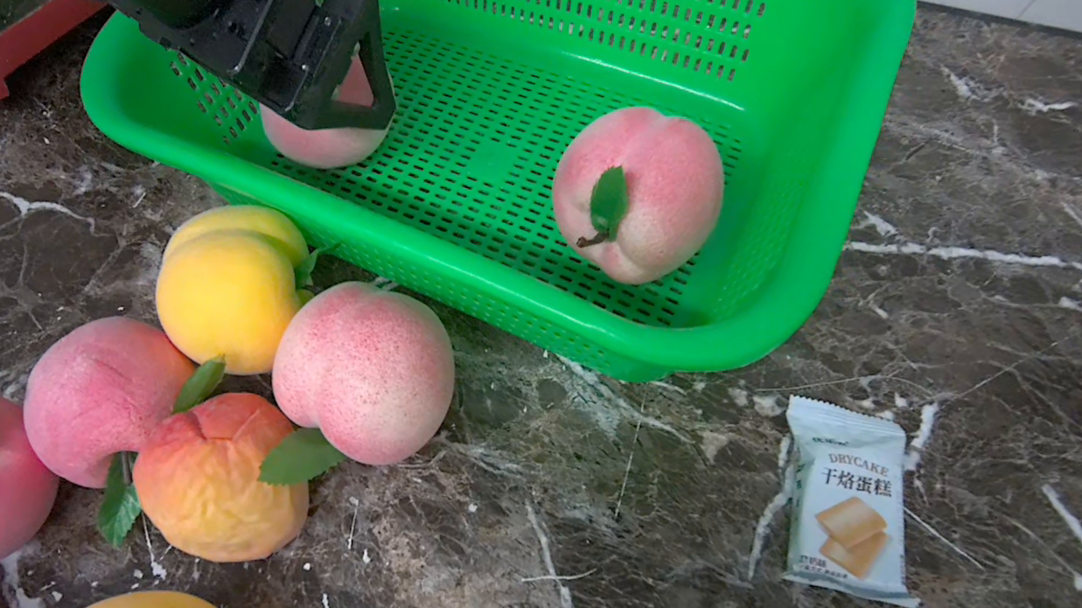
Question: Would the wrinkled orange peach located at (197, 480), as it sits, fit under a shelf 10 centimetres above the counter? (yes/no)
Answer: Yes.

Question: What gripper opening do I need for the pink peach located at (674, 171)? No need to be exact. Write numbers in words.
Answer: Eight centimetres.

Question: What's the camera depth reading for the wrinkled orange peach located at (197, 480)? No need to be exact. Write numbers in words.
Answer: Twenty-four centimetres.

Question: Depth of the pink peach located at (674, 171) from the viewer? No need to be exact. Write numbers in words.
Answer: Twenty-six centimetres.

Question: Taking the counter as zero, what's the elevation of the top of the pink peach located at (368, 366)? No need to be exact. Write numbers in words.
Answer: Eight centimetres.

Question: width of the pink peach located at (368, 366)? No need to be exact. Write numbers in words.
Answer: Eight centimetres.

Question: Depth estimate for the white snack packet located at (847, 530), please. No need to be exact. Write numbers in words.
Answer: Twenty-six centimetres.

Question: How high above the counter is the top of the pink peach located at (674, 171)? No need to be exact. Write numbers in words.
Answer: Eight centimetres.

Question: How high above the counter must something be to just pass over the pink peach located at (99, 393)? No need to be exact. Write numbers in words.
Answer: Seven centimetres.

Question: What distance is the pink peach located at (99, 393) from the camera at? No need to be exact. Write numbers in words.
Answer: Twenty-six centimetres.

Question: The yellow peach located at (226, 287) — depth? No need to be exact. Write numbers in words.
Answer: Twenty-seven centimetres.

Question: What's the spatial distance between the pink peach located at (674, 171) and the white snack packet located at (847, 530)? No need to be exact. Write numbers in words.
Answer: Seventeen centimetres.

